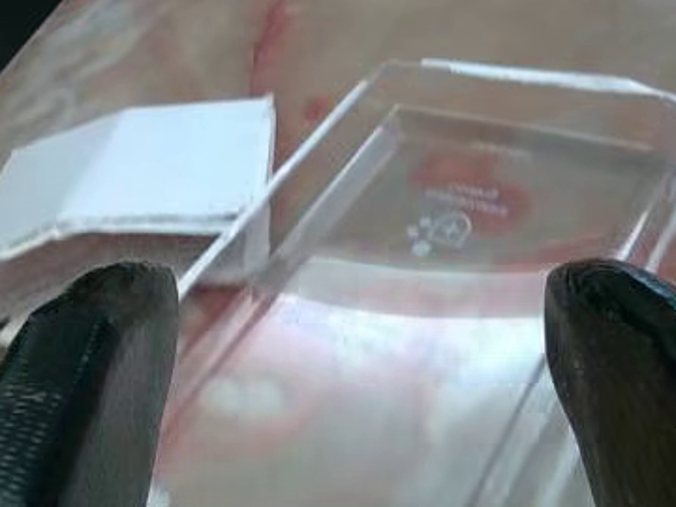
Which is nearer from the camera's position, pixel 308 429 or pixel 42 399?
pixel 42 399

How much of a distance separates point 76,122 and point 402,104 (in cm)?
14.3

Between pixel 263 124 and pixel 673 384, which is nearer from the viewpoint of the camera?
pixel 673 384

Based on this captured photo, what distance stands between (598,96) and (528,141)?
0.091ft

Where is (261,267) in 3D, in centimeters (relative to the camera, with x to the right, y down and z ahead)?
(-2.2, 0.4, 22.2)

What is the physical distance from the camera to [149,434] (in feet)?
0.294

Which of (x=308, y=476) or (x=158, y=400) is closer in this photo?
(x=158, y=400)

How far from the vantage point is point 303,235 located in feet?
0.746

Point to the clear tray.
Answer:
(487, 271)

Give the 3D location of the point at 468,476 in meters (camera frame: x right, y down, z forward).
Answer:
(0.027, 0.046, 0.162)

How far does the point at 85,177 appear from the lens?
0.247 meters

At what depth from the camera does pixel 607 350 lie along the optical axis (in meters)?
0.087

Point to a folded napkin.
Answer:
(121,184)

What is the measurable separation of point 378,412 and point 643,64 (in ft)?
0.473

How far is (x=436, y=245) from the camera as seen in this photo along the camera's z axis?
8.29 inches

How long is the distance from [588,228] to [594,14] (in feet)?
0.345

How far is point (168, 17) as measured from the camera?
0.363 meters

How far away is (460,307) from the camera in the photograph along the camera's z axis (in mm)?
193

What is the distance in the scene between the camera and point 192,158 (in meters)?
0.251
